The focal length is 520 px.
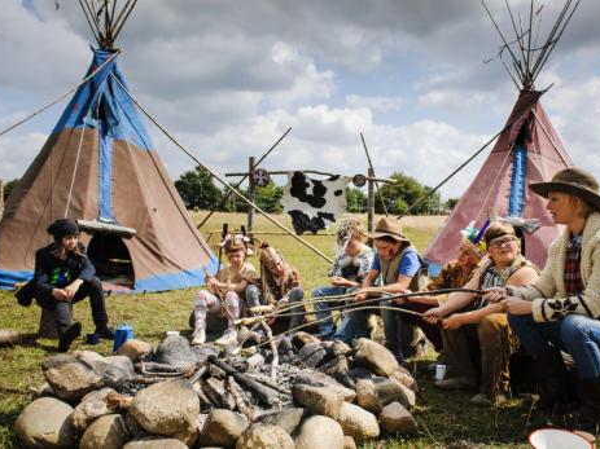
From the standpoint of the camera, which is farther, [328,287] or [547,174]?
[547,174]

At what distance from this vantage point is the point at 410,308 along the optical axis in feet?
13.3

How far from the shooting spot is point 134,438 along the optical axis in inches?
99.4

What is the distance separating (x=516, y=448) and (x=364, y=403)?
826 millimetres

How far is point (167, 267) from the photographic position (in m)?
7.85

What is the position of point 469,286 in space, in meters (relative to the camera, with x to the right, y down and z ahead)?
(1.19, 0.44, 3.57)

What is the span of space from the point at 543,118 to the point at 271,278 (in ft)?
17.9

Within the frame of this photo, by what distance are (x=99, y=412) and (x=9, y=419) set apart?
2.38ft

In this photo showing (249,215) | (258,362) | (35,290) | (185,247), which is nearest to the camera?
(258,362)

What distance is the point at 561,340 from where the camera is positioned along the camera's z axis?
9.57ft

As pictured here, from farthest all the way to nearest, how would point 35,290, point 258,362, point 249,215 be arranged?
point 249,215
point 35,290
point 258,362

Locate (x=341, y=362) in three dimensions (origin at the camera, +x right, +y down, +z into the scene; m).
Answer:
(0.27, 0.90, 3.34)

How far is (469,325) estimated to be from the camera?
353 centimetres

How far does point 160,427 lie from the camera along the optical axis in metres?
2.44

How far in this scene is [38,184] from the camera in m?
7.76

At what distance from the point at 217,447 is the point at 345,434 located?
677 mm

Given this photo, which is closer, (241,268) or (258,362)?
(258,362)

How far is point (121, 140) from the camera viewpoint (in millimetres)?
8138

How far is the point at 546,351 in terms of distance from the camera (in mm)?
2975

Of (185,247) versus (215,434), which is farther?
(185,247)

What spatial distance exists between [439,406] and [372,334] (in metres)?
1.30

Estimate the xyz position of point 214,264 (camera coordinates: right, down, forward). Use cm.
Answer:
(-141, 67, 870)

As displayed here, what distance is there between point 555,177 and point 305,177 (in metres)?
3.93
